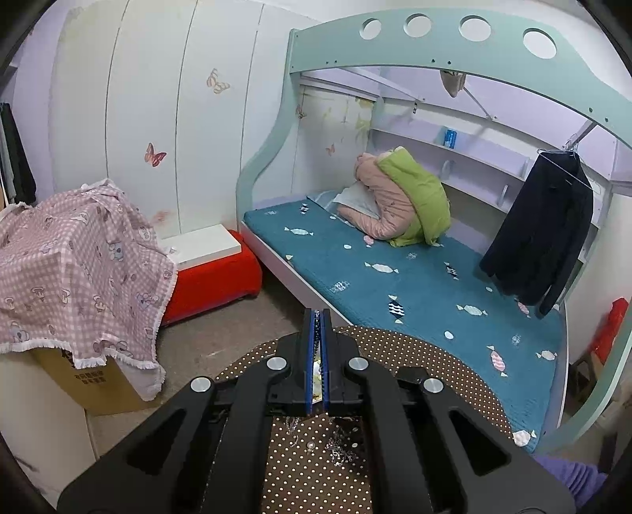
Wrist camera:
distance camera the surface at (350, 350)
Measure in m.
~0.09 m.
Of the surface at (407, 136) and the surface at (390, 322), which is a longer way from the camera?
The surface at (407, 136).
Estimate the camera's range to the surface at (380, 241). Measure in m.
~1.40 m.
